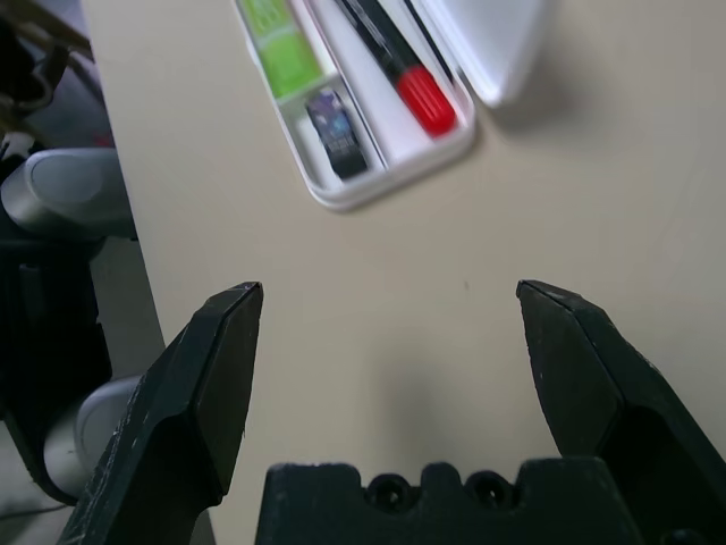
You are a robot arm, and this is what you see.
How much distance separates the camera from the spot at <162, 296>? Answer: around 22.5 cm
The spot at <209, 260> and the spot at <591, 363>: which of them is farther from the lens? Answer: the spot at <209, 260>
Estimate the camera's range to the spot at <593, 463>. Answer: around 6.1 cm
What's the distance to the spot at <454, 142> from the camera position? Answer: around 20.7 cm
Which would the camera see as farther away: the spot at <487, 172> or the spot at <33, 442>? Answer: the spot at <33, 442>
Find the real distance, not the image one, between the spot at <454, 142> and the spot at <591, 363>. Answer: around 14.5 cm
